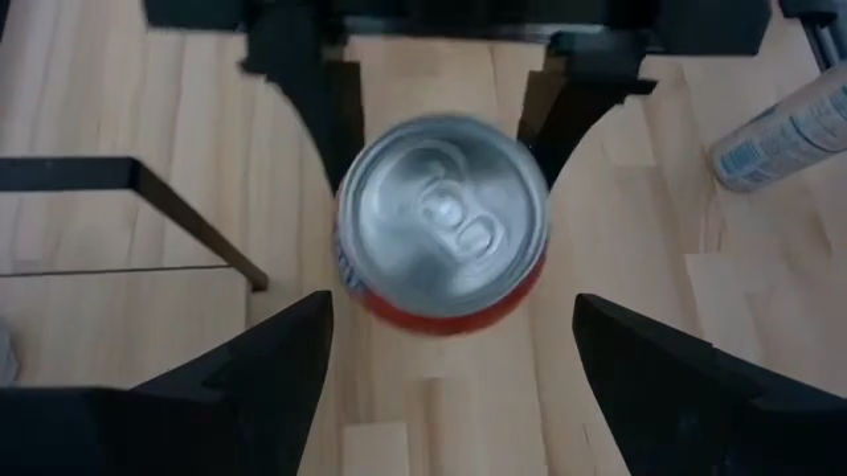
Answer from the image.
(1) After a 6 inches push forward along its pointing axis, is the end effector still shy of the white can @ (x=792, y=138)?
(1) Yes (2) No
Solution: (1) Yes
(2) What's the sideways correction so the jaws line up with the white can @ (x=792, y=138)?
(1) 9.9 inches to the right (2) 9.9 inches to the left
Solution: (1) 9.9 inches to the right
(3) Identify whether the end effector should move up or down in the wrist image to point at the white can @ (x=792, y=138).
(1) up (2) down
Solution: (1) up
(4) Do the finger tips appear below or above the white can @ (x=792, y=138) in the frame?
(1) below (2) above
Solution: (1) below
